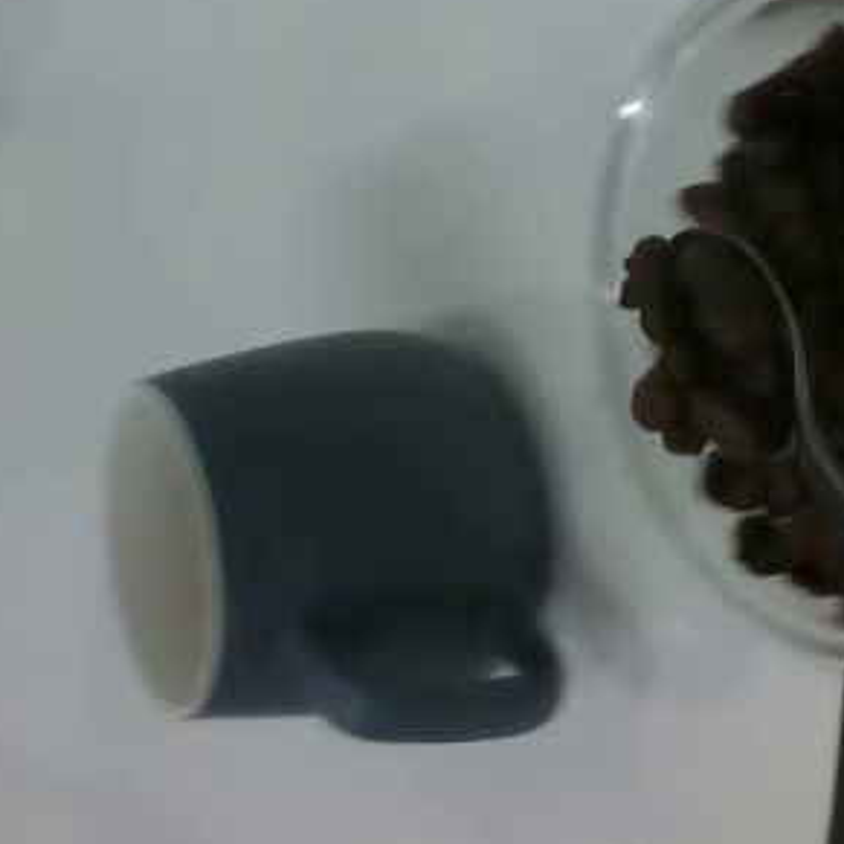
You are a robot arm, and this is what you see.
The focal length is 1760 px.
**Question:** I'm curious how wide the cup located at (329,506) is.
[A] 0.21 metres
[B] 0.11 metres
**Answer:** [B]

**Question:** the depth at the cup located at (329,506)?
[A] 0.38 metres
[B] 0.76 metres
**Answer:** [A]

